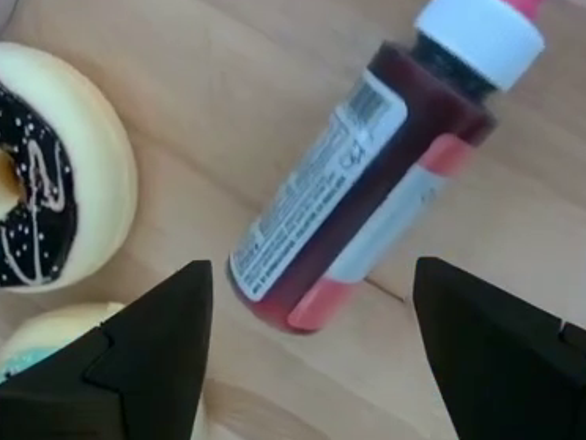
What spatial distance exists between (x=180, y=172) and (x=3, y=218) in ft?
0.186

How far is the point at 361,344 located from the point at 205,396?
65 mm

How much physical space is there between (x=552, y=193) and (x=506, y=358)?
0.082 metres

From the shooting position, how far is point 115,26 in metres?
0.158

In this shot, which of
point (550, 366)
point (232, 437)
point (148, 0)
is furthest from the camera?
point (232, 437)

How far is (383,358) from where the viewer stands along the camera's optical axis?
0.555ft

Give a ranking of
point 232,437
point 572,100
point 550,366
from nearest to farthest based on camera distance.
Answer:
point 550,366 < point 572,100 < point 232,437

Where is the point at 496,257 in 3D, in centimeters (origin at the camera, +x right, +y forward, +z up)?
(5.9, 14.9, -1.1)

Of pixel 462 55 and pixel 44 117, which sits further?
pixel 44 117

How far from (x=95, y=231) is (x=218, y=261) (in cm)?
4.2

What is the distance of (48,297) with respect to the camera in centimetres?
19.9

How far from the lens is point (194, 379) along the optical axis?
0.298ft

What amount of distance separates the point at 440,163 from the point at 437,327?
41mm

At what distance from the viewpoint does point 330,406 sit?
7.09 inches

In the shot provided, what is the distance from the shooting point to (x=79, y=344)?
0.069 metres

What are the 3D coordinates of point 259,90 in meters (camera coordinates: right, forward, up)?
(-0.010, 0.153, 0.039)

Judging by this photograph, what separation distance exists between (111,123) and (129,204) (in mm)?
26

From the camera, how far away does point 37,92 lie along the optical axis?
142 mm

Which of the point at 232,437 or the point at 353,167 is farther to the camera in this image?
the point at 232,437

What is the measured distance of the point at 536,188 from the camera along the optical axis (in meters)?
0.141

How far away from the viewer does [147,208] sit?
0.576 ft

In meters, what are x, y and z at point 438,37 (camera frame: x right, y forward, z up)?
(0.032, 0.112, 0.040)
